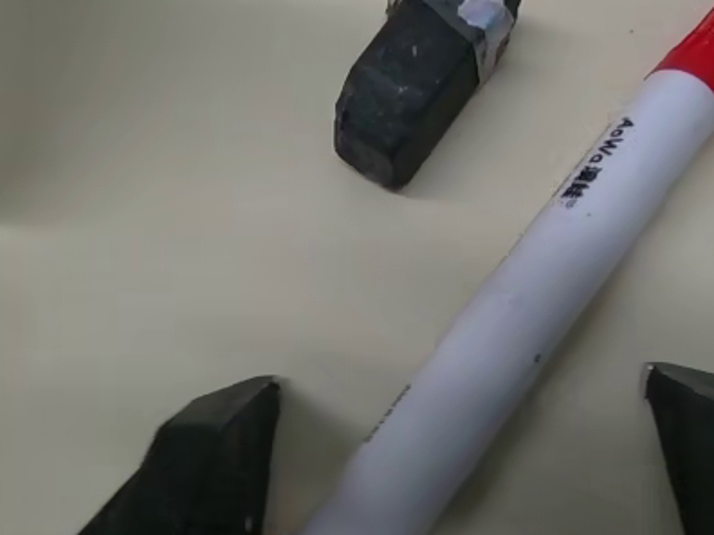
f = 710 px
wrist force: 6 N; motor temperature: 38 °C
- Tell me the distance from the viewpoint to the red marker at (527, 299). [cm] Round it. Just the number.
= 9
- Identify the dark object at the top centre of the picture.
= It is a black, angular block with a pale patch at its upper end.
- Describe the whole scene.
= A close-up view looks down on a plain, pale surface where a few things lie. Dark gripper fingers reach in from the lower edges, and the lighting is soft with faint shadows.
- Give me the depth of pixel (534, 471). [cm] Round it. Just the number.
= 10
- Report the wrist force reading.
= 6 N
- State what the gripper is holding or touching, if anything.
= Nothing, it looks empty.
